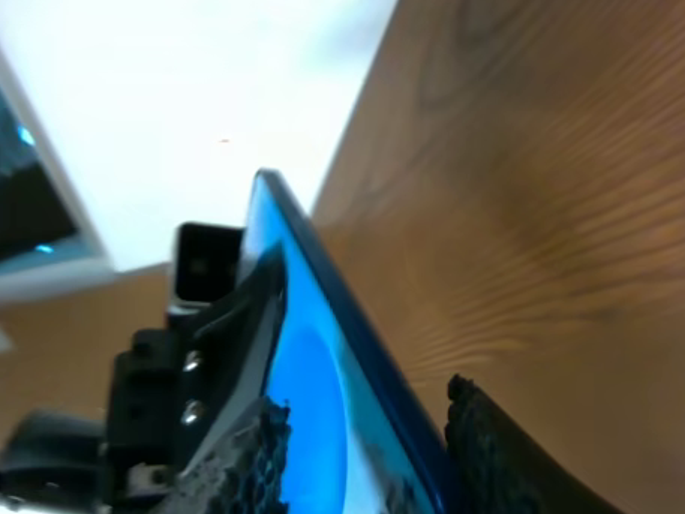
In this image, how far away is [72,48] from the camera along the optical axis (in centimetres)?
42.1

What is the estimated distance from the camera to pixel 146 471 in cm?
17.0

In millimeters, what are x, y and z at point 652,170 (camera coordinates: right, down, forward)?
(180, -50, 278)

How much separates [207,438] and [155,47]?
399 mm

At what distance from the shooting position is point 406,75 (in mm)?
489

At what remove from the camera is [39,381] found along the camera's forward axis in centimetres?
79.7

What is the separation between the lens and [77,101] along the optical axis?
477 millimetres

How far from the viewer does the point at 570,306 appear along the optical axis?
36.1cm

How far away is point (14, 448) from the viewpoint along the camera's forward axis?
8.76 inches

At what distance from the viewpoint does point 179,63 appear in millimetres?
465

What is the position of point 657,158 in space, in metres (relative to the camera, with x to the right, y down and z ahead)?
(0.180, -0.057, 0.273)

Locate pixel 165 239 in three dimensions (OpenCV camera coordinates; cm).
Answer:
(-29.2, -3.0, 80.6)

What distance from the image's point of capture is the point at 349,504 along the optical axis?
0.324 ft

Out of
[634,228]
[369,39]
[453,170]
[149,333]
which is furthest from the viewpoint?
[369,39]

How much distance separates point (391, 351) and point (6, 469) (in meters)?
0.525

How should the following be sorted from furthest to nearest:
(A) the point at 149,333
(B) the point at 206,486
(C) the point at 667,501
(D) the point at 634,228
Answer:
1. (C) the point at 667,501
2. (D) the point at 634,228
3. (A) the point at 149,333
4. (B) the point at 206,486

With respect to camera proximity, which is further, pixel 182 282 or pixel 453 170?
pixel 453 170

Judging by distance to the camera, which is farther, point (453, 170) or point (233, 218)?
point (233, 218)

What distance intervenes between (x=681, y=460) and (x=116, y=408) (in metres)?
0.333

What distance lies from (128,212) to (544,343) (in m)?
0.576

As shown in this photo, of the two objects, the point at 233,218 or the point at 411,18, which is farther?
the point at 233,218

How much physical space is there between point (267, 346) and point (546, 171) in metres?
0.286

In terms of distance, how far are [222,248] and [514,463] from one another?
7.56 inches
